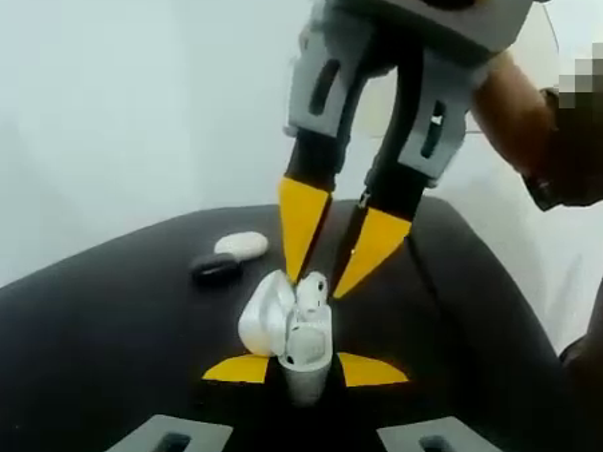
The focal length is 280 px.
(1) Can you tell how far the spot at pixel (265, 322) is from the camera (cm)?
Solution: 10.1 centimetres
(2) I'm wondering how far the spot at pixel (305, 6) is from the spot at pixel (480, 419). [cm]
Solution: 83.5 centimetres
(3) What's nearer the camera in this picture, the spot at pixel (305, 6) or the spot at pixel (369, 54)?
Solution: the spot at pixel (369, 54)
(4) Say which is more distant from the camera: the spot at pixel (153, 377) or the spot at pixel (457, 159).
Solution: the spot at pixel (457, 159)
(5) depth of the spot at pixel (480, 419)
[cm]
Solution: 8.1 centimetres
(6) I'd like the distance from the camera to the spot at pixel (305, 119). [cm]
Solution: 11.0 centimetres
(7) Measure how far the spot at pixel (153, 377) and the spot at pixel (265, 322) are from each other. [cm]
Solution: 9.6 centimetres
